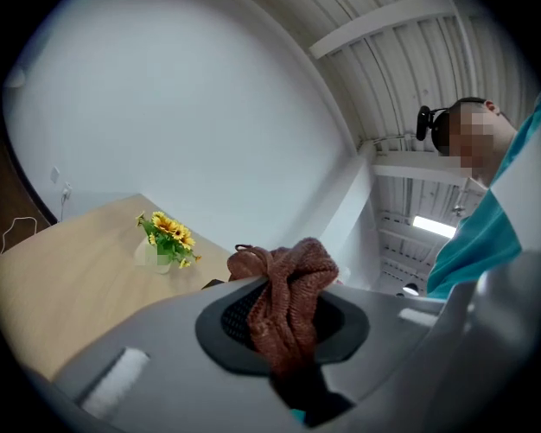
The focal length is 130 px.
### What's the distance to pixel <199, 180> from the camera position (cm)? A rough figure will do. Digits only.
79

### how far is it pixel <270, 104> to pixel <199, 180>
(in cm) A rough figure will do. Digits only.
81

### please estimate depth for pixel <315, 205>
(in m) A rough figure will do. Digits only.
1.37

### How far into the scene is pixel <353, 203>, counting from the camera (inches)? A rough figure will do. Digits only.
53

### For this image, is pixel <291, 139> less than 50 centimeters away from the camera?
no

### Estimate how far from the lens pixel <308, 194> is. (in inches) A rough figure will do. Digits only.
50

